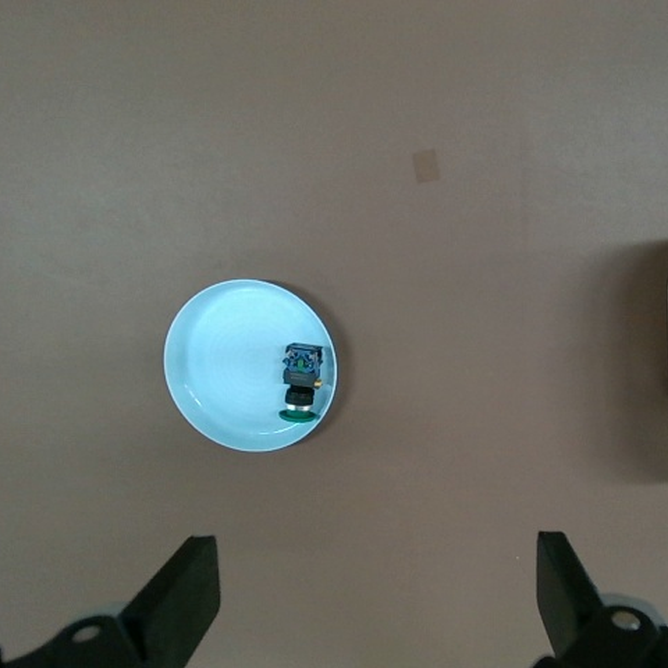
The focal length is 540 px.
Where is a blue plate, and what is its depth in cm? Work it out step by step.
Pixel: (230, 337)
Edges: (164, 365), (336, 365)
Size in pixels = 336 − 164 = 172 px
Physical size ≈ 18.4 cm
Distance = focal length × physical size / size in pixels = 540 × 18.4 / 172 = 57.8 cm
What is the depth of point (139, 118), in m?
0.546
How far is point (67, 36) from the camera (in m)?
0.537
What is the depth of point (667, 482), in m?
0.571
